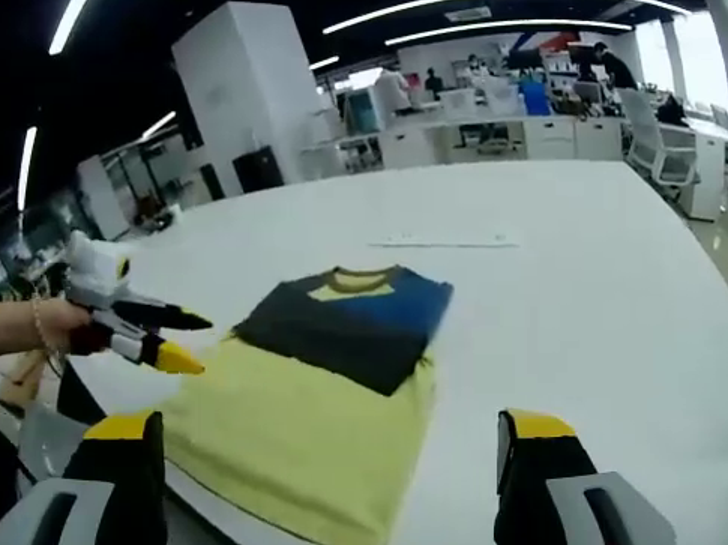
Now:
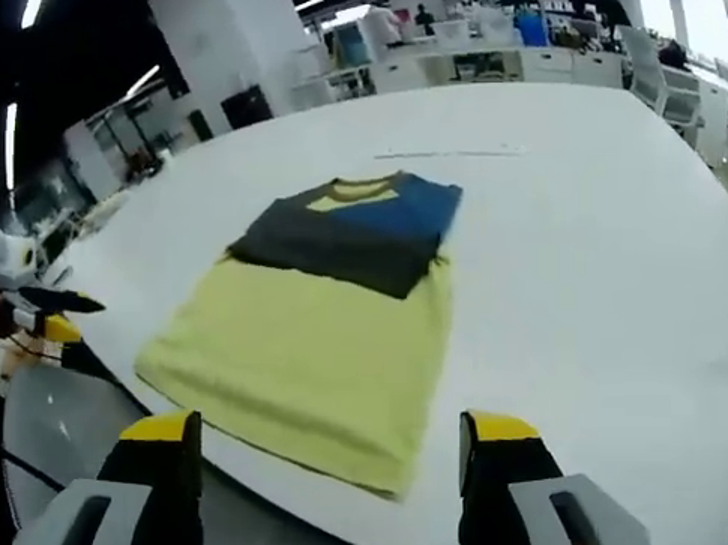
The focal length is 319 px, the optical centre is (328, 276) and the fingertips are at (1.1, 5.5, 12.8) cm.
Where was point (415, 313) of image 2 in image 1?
[398, 408]
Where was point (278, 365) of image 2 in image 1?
[274, 446]
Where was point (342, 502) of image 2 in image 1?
out of view
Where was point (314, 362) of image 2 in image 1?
[306, 447]
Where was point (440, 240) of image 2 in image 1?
[427, 342]
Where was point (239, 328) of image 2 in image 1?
[241, 408]
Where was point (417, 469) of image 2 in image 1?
[390, 541]
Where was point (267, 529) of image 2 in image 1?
out of view
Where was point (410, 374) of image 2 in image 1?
[389, 463]
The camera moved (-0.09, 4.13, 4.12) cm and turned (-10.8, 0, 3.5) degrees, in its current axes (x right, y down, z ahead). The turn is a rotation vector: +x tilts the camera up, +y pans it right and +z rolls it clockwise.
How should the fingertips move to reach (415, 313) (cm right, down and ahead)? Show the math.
Match in image 1: (398, 408)
Lens distortion: too large to triangulate
Depth by eye ≈ 29.2 cm
Right of the camera ≈ 8.1 cm
Down from the camera ≈ 3.5 cm
From the fingertips = (right, down, depth) − fingertips = (8.1, 3.5, 29.2) − (1.1, 5.5, 12.8) = (7.0, -2.0, 16.4) cm
Between the fingers? no
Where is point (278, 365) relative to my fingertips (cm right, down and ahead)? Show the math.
Match in image 1: (274, 446)
Lens distortion: too large to triangulate
Depth by eye ≈ 29.9 cm
Right of the camera ≈ -4.9 cm
Down from the camera ≈ 8.7 cm
From the fingertips = (right, down, depth) − fingertips = (-4.9, 8.7, 29.9) − (1.1, 5.5, 12.8) = (-6.0, 3.2, 17.1) cm
Between the fingers? no
